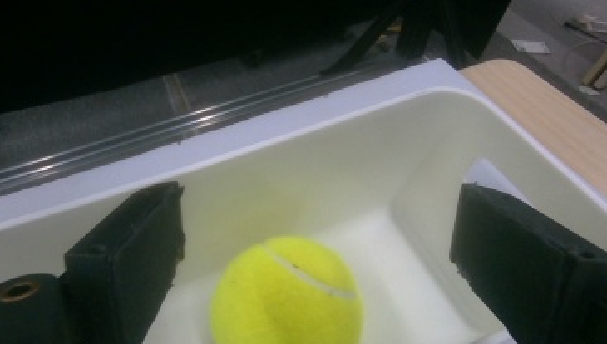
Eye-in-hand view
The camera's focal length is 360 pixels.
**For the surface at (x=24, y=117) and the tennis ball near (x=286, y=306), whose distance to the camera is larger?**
The surface at (x=24, y=117).

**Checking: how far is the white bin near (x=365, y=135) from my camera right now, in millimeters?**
About 169 millimeters.

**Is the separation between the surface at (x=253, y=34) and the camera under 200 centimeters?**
Yep.

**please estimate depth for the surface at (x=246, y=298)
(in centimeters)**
About 14.2 centimeters.

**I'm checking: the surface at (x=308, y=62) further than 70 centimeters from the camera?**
Yep.

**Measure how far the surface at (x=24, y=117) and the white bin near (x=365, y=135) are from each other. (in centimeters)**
About 143.7 centimeters.

